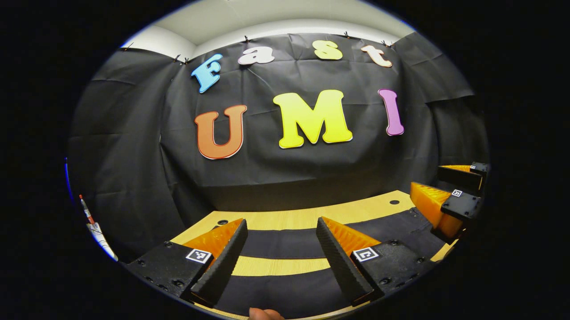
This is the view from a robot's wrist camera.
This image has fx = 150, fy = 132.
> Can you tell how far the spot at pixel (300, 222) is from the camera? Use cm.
50.4 centimeters
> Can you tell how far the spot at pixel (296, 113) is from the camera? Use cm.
57.6 centimeters
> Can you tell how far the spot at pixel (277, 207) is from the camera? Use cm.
64.0 centimeters
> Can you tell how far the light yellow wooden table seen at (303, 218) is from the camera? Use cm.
54.9 centimeters
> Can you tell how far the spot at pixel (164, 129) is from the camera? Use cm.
60.1 centimeters
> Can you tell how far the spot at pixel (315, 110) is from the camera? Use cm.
56.7 centimeters
